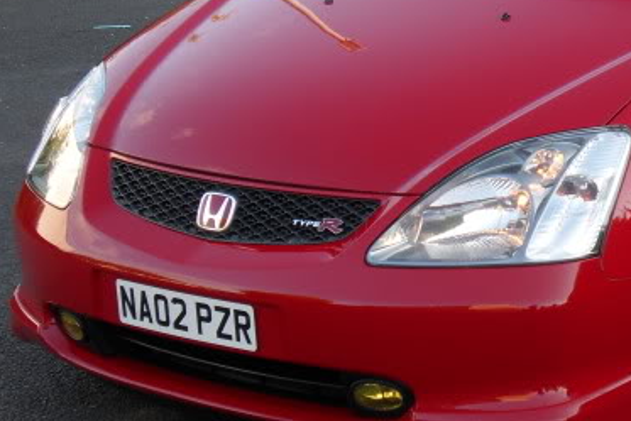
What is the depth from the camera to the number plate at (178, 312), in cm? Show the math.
Edge pixels: (116, 302), (256, 329)
Real size parallel to the image plane ≈ 27.3 cm
Size in pixels = sqrt((256 - 116)^2 + (329 - 302)^2) = 143 px
Focal length ≈ 2260 px
Depth = focal length * real size / size in pixels = 2260 * 27.3 / 143 = 431.5 cm
